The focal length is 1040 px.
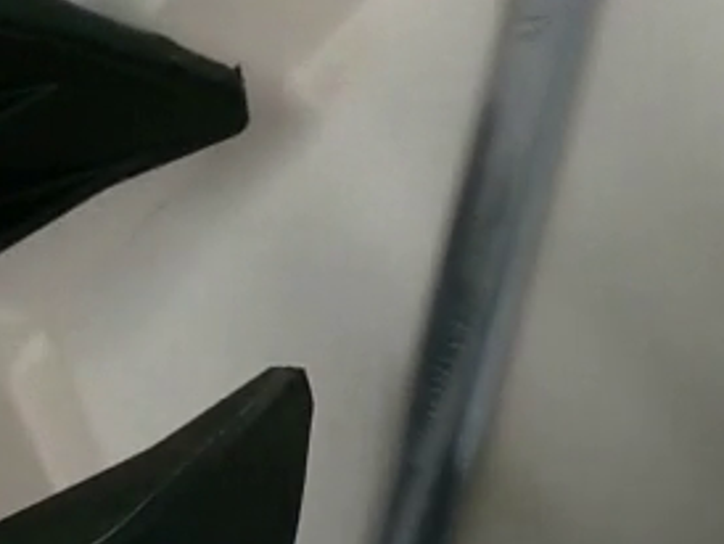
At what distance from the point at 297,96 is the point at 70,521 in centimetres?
14.6

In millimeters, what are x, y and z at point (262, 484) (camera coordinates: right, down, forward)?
(-11, 25, 128)

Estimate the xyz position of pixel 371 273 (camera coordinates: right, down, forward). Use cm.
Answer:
(0.2, 0.0, 20.5)

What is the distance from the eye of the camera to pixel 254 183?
229 mm

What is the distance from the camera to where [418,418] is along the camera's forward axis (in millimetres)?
189

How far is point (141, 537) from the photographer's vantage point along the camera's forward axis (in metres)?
0.093

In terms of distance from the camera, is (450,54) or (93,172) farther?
(450,54)

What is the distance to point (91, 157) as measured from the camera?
0.186 meters

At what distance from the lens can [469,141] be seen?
20.2cm

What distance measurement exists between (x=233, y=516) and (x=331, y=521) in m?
0.080

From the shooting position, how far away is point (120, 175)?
7.50 inches

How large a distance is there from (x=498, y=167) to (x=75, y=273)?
0.100 metres

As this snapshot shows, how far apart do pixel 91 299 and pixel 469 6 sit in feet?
0.346

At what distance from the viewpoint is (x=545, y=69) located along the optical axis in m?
0.196

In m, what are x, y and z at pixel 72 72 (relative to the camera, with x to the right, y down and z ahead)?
(-0.044, -0.031, 0.172)

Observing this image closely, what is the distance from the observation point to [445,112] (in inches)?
8.15

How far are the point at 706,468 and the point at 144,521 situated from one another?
0.097 metres

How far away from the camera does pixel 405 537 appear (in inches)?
7.23

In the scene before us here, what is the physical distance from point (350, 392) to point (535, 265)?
0.043 m
